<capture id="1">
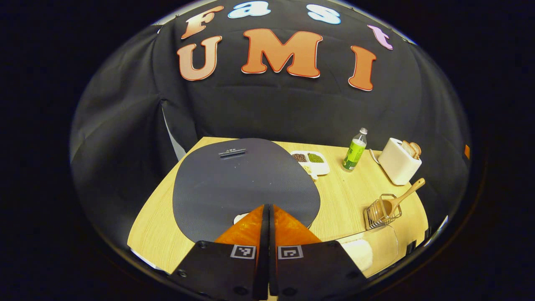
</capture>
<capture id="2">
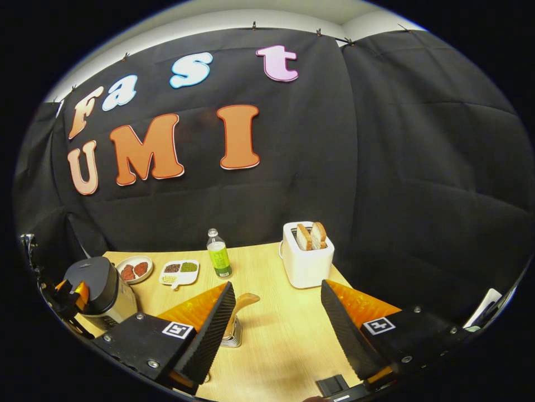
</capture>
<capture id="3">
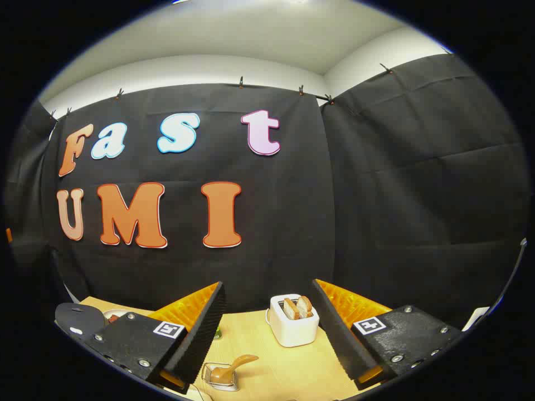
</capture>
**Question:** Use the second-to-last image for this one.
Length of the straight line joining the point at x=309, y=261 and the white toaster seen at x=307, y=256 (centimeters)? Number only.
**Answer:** 2.0

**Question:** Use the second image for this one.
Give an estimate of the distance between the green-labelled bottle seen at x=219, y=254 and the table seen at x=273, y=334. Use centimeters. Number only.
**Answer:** 31.9

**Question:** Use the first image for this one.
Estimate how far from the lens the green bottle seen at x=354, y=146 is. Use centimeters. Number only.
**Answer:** 42.5

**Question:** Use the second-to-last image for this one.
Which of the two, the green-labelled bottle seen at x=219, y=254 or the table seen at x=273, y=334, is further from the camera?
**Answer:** green-labelled bottle

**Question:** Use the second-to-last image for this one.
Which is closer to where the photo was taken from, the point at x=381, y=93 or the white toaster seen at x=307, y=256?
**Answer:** white toaster seen at x=307, y=256

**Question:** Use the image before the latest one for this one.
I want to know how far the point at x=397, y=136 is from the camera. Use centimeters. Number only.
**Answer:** 50.6

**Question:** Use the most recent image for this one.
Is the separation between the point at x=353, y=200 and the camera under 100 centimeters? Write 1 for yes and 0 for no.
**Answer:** 1

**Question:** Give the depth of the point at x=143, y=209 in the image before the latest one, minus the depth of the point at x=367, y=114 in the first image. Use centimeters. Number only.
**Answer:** 14.1

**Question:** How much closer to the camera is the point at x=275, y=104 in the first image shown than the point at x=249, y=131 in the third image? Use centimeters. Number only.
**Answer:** 17.2

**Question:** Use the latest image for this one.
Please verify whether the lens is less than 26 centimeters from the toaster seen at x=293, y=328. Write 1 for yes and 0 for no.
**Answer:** 0

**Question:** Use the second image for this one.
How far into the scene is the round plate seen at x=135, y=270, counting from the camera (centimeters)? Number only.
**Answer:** 56.3

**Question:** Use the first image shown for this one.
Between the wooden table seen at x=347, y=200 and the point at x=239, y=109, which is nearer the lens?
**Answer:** wooden table seen at x=347, y=200

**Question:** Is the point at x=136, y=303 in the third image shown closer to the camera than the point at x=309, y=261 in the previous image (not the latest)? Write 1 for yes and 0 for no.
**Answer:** 0

